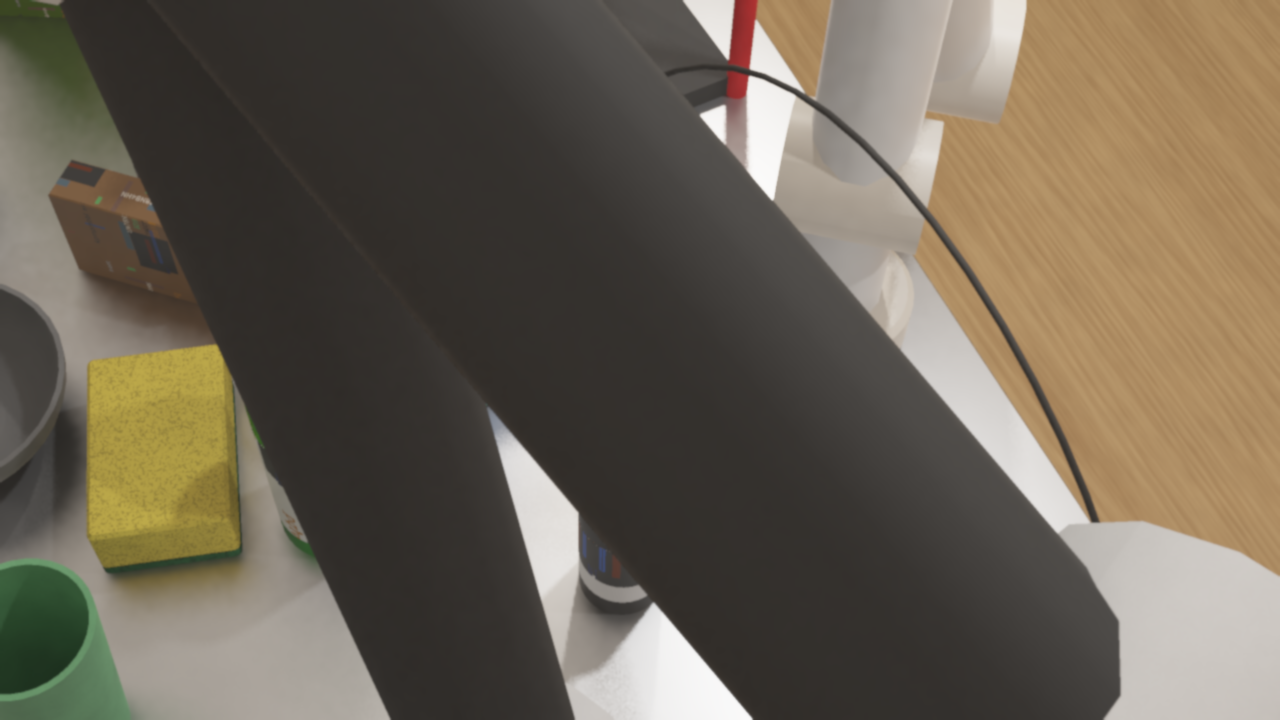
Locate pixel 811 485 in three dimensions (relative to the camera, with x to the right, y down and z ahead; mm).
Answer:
(28, 21, 285)

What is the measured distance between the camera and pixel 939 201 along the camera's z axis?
6.690 feet

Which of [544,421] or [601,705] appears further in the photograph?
[601,705]

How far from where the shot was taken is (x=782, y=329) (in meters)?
0.291

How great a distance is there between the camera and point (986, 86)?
3.034 feet

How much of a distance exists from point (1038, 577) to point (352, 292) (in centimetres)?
19.4

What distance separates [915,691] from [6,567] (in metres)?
0.581

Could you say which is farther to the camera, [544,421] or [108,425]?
[108,425]

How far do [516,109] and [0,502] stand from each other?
70.7 centimetres

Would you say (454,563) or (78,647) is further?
(78,647)

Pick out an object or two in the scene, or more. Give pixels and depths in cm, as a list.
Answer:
- sponge (162, 459): 88.0 cm

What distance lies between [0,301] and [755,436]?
74.9 cm

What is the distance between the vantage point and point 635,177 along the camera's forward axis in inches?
11.45

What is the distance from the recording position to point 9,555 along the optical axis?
2.927 feet

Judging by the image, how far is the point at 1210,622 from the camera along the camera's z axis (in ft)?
0.968

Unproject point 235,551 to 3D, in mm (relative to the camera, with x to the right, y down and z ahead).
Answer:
(-209, 99, 891)

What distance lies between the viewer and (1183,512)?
1.817m

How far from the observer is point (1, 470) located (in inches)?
34.32
